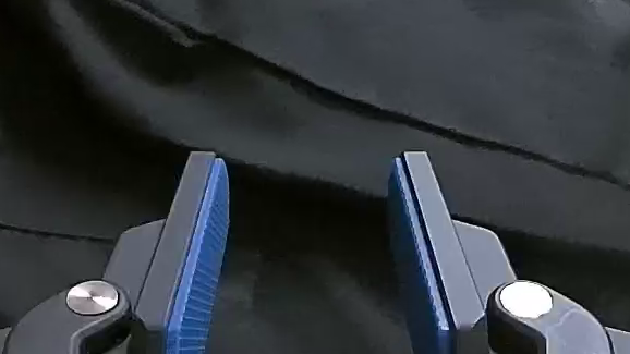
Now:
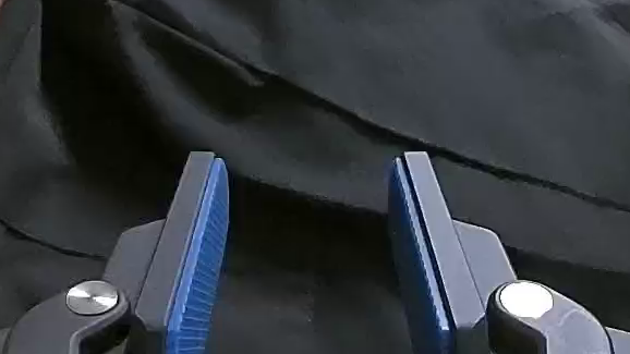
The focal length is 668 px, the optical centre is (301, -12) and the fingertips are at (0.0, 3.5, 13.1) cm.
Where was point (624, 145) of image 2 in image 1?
[607, 111]
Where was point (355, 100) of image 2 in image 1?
[305, 63]
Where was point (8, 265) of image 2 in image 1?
out of view
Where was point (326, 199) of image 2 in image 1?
[275, 171]
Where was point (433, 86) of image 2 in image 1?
[394, 48]
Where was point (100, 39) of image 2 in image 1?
[28, 2]
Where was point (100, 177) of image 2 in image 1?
[26, 144]
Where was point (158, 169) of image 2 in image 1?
[86, 135]
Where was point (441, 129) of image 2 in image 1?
[403, 94]
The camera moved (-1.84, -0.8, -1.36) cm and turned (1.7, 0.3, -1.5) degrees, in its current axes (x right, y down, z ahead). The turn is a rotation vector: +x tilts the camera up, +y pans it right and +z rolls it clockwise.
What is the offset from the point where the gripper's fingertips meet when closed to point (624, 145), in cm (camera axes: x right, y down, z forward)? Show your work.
Match in image 1: (607, 111)
Lens distortion: too large to triangulate
Estimated depth ≈ 25.6 cm
Right of the camera ≈ 13.8 cm
Down from the camera ≈ 6.7 cm
Offset = (right, down, depth) − fingertips = (13.8, 6.7, 25.6) − (0.0, 3.5, 13.1) = (13.8, 3.2, 12.5) cm
Between the fingers? no
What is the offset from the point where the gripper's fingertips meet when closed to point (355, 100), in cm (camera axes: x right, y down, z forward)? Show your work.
Match in image 1: (305, 63)
Lens distortion: small
With the camera's turn undone = (305, 63) rotated by (-1.7, -0.3, 1.5) degrees = (299, 83)
Shift in x = 299 − 355 = -56 px
Pixels from centre = 299 − 301 = -2 px
Depth = (focal length × move right − pixels from centre × move ahead) ÷ shift = (668 × (-1.84) − (-2) × (-1.36)) ÷ (-56) = (-1229.12 − 2.72) ÷ (-56) = -1231.84 ÷ (-56) = 22.0 cm
Right of the camera = (x − centre x) × depth ÷ focal length = (355 − 301) × 22.0 ÷ 668 = 1.8 cm
Down from the camera = (y − centre y) × depth ÷ focal length = (100 − (-12)) × 22.0 ÷ 668 = 3.7 cm
Offset = (right, down, depth) − fingertips = (1.8, 3.7, 22.0) − (0.0, 3.5, 13.1) = (1.8, 0.2, 8.9) cm
Between the fingers? no
